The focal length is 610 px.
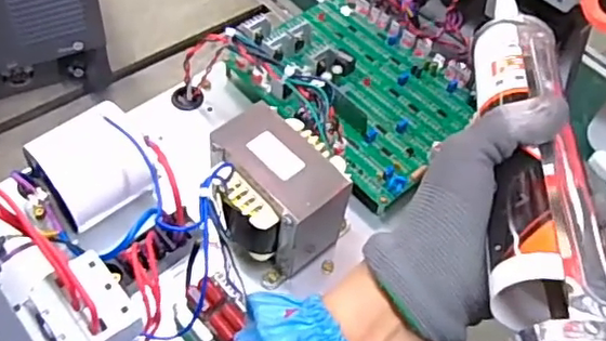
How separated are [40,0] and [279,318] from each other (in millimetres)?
605

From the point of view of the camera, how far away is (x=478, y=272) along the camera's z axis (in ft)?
1.032

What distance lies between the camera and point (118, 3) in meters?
1.001

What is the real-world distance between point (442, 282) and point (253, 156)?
0.169m

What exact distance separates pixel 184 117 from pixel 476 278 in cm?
32.0

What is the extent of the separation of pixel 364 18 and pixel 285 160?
24.9cm

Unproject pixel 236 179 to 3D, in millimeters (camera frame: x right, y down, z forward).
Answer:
(-49, 5, 433)

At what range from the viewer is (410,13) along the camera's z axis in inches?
22.75

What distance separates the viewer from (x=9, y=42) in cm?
74.7

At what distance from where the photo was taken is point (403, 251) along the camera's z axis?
321 millimetres

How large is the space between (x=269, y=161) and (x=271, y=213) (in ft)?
0.118

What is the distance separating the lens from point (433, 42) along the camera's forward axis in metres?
0.586

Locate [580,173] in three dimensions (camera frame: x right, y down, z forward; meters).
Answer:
(0.141, 0.001, 0.328)

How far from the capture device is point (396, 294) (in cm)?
31.4

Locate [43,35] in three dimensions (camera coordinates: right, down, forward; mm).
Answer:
(-343, -179, 769)

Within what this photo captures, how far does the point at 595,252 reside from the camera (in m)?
0.293

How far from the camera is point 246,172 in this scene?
0.428 meters
